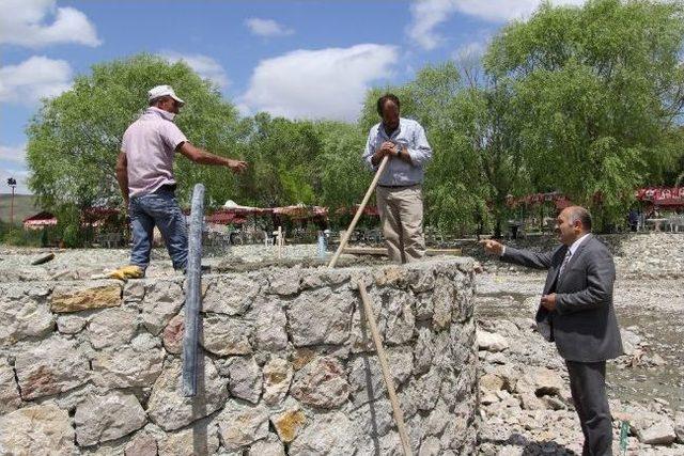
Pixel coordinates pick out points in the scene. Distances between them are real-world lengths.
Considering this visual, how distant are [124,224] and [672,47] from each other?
101 ft

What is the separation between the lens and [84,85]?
31.3 m

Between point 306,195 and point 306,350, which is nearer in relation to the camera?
point 306,350

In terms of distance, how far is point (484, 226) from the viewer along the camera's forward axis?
3183 cm

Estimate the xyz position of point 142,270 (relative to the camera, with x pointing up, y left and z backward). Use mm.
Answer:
(-314, 1465, -4504)

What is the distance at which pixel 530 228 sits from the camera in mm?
46219

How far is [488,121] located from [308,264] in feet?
84.6

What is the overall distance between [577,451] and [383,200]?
3103 mm

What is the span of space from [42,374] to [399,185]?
3.58 metres

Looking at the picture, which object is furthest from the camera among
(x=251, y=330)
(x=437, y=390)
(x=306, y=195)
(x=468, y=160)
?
(x=306, y=195)

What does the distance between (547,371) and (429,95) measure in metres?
24.7

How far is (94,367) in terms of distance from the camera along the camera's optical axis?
3.82 metres

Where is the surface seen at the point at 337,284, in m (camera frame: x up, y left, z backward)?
(-0.39, 0.03, -4.25)

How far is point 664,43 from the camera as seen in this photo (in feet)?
93.1

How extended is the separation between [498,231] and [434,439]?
1131 inches

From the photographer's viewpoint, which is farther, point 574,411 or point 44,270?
point 574,411

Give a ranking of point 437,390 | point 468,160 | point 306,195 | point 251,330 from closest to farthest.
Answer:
point 251,330, point 437,390, point 468,160, point 306,195

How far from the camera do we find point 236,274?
4062 millimetres

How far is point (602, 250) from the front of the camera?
4945 millimetres

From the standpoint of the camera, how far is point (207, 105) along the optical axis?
29.7 metres

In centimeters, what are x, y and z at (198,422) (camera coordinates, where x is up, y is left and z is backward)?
(-126, 93, -397)

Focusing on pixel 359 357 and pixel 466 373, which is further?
pixel 466 373

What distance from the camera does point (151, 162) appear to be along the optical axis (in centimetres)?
462
